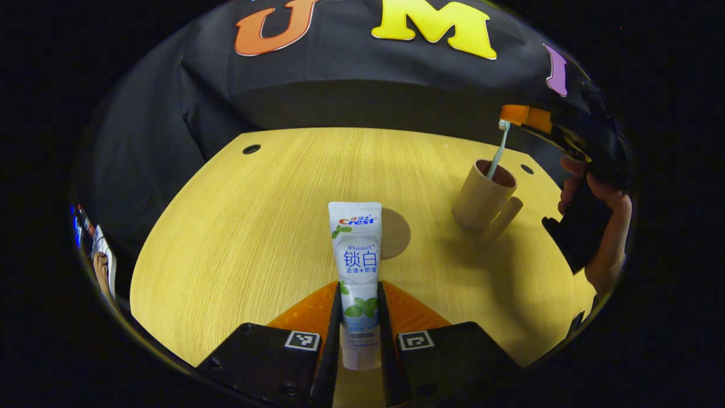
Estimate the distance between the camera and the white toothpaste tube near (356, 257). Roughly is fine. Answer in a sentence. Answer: The white toothpaste tube near (356, 257) has a depth from the camera of 5 inches.
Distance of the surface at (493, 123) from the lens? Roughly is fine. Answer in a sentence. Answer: The camera is separated from the surface at (493, 123) by 17 inches.
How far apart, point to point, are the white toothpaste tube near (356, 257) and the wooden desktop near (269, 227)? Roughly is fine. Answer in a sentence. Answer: Taking depth into account, the white toothpaste tube near (356, 257) and the wooden desktop near (269, 227) are 7 inches apart.
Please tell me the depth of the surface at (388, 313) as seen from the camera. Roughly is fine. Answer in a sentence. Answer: The camera is separated from the surface at (388, 313) by 4 inches.
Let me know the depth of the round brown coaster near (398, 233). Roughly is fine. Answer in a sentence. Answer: The camera is separated from the round brown coaster near (398, 233) by 10 inches.
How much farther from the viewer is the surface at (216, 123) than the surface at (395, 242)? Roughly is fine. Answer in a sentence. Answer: In this image, the surface at (216, 123) is behind the surface at (395, 242) by roughly 9 inches.
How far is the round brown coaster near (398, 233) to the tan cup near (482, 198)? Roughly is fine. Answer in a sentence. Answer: Taking depth into account, the round brown coaster near (398, 233) and the tan cup near (482, 198) are 5 inches apart.
